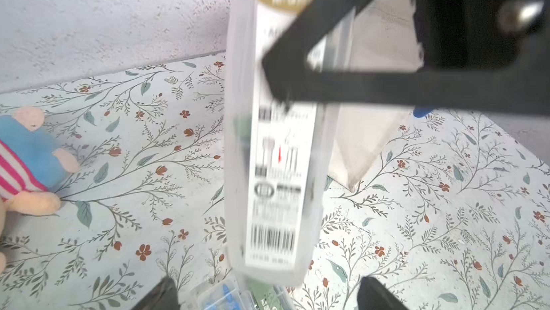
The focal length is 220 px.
distance gripper fingertips→the plush doll near (20,161)? The gap from the gripper tips to the plush doll near (20,161) is around 30 centimeters.
